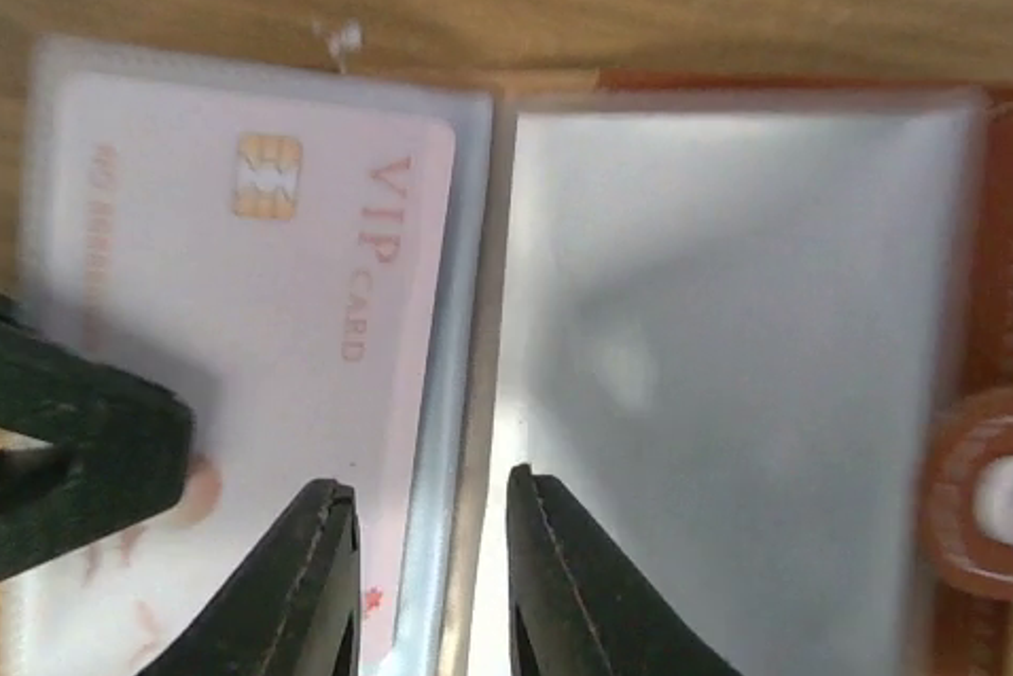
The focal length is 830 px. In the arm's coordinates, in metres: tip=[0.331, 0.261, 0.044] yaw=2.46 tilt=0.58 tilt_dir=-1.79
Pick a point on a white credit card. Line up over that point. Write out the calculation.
White credit card: pixel (236, 246)
Where the gripper would land: (494, 464)
Error right in the image ≈ -0.035 m
Error up in the image ≈ 0.033 m
Image right, in the arm's axes = (cos(yaw), sin(yaw)) = (cos(2.46), sin(2.46)) = (-0.777, 0.630)
Image up, in the arm's axes = (-sin(yaw), cos(yaw)) = (-0.630, -0.777)
Move = error right * image right + error up * image up = -0.035 * (-0.777, 0.630) + 0.033 * (-0.630, -0.777) = (0.006, -0.048) m
New position = tip + move = (0.331, 0.261) + (0.006, -0.048) = (0.337, 0.213) m
Distance to move = sqrt(0.006^2 + (-0.048)^2) = 0.048 m
Lined up before the move (within 0.02 m)? 0.048 >= 0.02, so no
